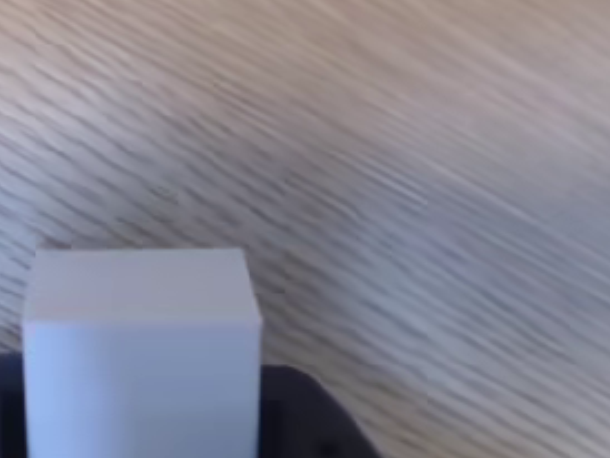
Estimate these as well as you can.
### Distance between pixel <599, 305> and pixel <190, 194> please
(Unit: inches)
Around 3 inches

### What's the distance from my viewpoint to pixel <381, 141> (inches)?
Around 6 inches

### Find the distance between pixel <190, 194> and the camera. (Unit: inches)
Around 5 inches

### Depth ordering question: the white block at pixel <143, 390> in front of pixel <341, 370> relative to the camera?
Yes

